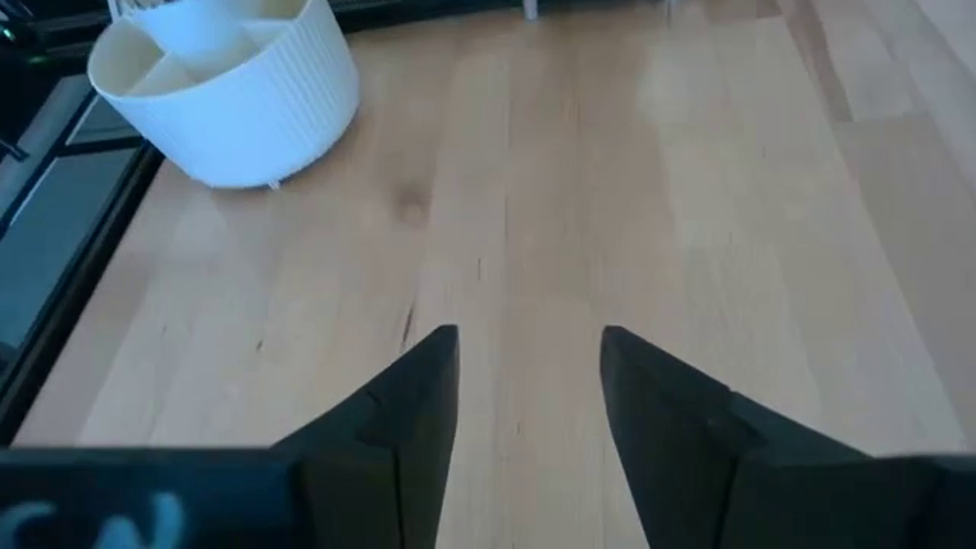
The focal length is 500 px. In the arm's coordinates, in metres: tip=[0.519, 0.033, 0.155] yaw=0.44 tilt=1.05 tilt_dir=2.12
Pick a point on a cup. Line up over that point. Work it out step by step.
Cup: pixel (229, 77)
Going straight down, the gripper lands at: (567, 507)
Error right in the image ≈ -0.157 m
Error up in the image ≈ 0.195 m
Image right, in the arm's axes = (cos(yaw), sin(yaw)) = (cos(0.44), sin(0.44)) = (0.905, 0.426)
Image up, in the arm's axes = (-sin(yaw), cos(yaw)) = (-0.426, 0.905)
Move = error right × image right + error up × image up = -0.157 × (0.905, 0.426) + 0.195 × (-0.426, 0.905) = (-0.225, 0.110) m
New position = tip + move = (0.519, 0.033) + (-0.225, 0.110) = (0.294, 0.143) m
Length of the move = √((-0.225)² + 0.110²) = 0.250 m
Lined up already (within 0.02 m)? 0.250 ≥ 0.02, so no
